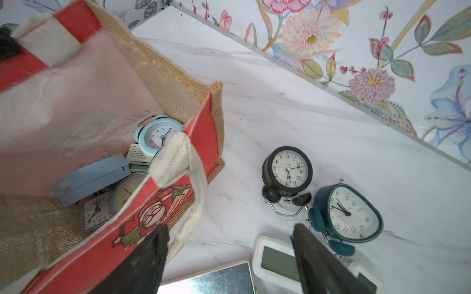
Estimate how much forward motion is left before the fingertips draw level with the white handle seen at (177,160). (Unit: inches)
1.3 in

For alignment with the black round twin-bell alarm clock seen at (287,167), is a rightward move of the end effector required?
yep

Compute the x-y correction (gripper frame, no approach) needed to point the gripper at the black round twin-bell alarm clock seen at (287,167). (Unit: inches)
4.0 in right; 3.5 in down

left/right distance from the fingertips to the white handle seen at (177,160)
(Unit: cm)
3.7 cm left

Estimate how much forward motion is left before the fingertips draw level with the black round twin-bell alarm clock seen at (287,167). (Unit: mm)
189 mm

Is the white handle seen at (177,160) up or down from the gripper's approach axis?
up

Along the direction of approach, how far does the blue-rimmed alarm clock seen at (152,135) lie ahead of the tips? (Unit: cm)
20.5 cm

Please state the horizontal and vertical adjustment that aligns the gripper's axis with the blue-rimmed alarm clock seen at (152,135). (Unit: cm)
14.1 cm left; 3.6 cm down

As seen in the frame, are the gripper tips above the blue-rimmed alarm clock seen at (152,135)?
nope

